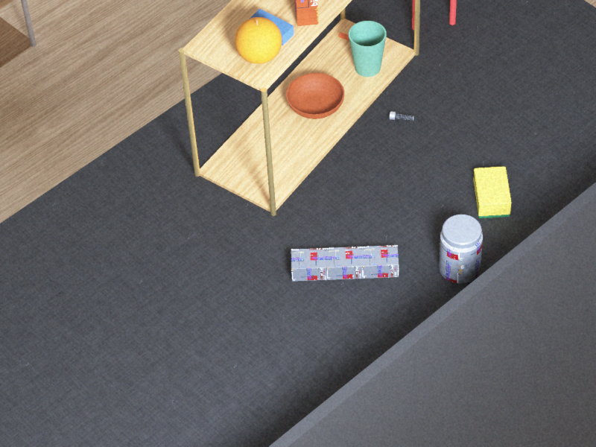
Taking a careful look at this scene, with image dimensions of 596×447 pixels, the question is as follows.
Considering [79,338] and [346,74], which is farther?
[346,74]

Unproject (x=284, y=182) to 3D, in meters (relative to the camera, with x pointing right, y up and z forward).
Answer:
(-0.024, 0.076, 3.149)

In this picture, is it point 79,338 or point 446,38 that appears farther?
point 446,38

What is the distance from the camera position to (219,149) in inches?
126.23

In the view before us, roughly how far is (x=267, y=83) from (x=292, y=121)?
0.379 m

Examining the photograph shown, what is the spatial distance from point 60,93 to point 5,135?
0.200 m

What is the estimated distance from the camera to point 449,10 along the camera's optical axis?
3428 millimetres

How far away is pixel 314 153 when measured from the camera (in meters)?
3.191

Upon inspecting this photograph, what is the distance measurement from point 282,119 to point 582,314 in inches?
26.38

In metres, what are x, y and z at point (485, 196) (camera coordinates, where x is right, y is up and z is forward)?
(0.335, 0.049, 3.067)

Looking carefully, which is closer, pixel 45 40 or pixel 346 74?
pixel 346 74

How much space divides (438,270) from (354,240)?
0.164m

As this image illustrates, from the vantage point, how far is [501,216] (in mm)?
3083

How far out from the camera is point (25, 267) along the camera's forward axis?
10.025ft

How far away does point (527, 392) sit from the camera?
3108 millimetres

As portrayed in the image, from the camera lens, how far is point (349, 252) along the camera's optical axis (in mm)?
3003

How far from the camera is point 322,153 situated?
319.0 cm
